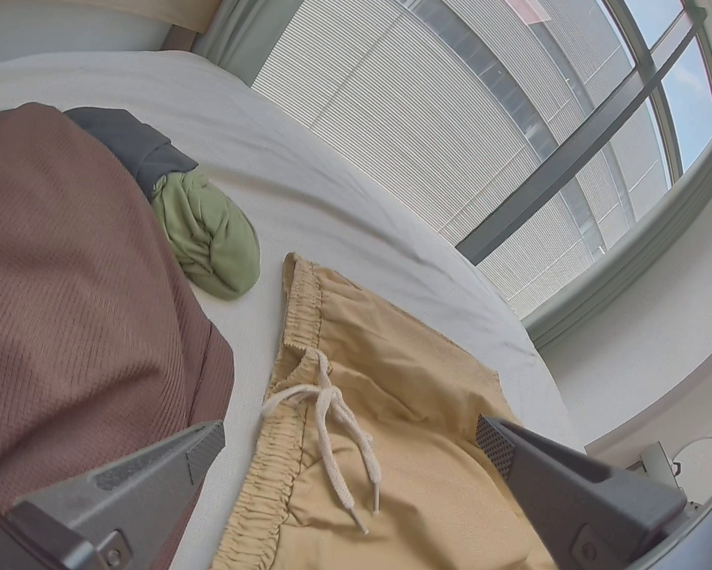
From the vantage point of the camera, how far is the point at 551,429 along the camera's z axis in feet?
1.869

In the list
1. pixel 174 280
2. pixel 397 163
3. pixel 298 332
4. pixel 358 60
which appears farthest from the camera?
pixel 397 163

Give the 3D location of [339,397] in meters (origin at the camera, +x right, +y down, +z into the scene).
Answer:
(-0.011, 0.082, 0.187)

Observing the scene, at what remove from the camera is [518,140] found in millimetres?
1116

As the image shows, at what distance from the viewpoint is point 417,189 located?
1.266 m

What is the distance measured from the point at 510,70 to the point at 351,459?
1487 mm

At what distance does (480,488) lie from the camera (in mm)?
213

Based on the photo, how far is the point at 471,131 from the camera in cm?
109.0

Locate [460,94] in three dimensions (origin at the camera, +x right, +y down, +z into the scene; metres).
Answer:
(0.464, -0.830, 0.986)

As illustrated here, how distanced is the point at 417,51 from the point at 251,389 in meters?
1.288

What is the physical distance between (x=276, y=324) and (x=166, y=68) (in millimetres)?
713

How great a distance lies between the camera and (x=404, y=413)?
23.9 centimetres

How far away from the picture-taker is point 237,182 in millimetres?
333

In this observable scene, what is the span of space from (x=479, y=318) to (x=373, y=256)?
1.393ft

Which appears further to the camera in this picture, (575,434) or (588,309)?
(588,309)

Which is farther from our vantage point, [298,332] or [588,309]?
[588,309]

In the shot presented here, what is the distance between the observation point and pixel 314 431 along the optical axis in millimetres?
166

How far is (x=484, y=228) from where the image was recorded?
1.384 metres

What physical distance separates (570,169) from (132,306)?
5.384 feet

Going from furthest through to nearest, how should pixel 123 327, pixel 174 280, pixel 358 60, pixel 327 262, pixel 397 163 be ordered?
pixel 397 163
pixel 358 60
pixel 327 262
pixel 174 280
pixel 123 327

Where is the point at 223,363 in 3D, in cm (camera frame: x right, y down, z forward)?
(-9.3, 5.6, 17.4)

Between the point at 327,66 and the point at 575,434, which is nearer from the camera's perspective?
the point at 575,434

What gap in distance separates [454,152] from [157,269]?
1.318 m
